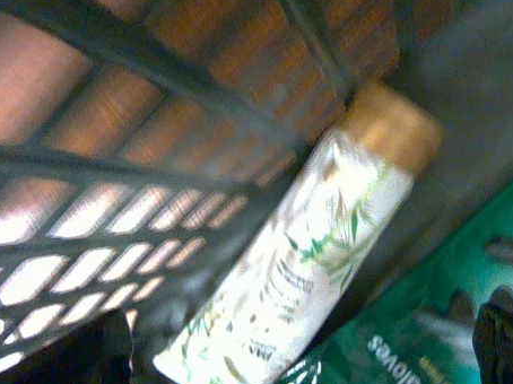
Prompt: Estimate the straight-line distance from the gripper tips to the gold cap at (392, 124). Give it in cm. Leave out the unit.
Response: 9.9

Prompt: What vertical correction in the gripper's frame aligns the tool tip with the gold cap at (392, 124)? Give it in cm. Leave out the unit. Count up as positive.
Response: 3.1

